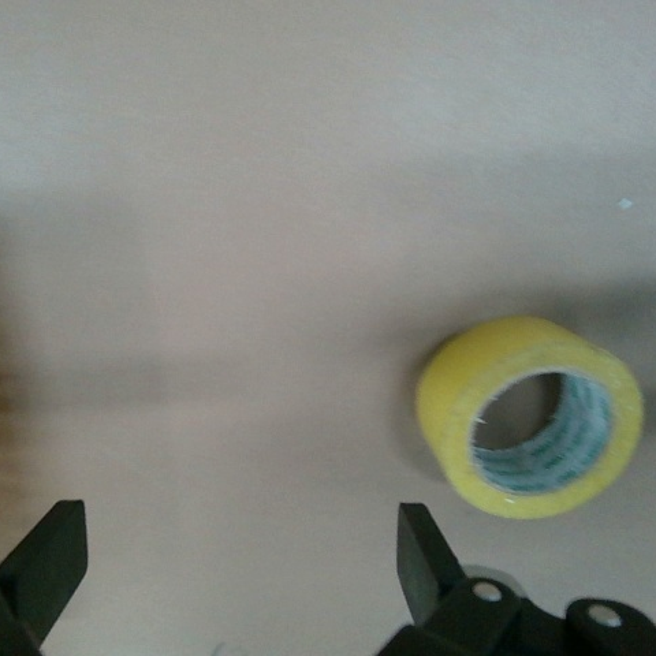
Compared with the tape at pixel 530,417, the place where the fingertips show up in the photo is lower.
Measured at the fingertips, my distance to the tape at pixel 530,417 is 23.9 cm.
